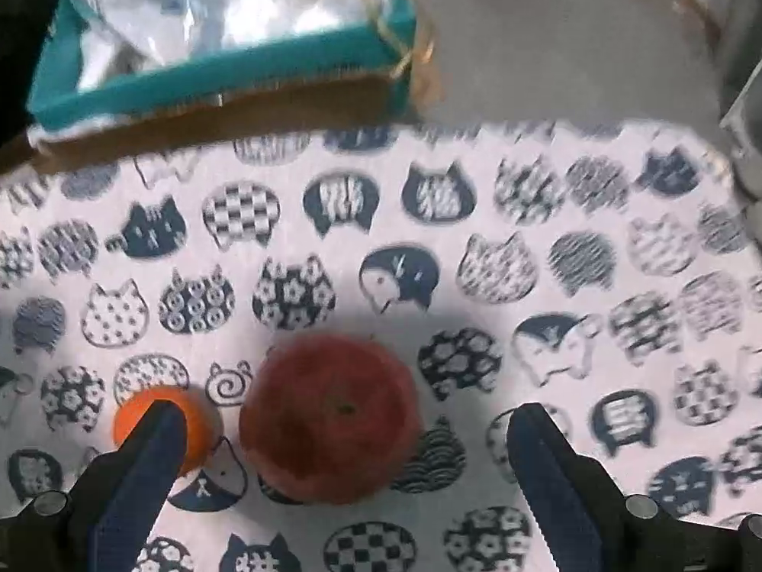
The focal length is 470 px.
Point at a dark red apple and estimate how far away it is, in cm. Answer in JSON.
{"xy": [331, 427], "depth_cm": 15.6}
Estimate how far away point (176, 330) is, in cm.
23.0
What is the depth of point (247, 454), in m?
0.165
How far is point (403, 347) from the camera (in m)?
0.225
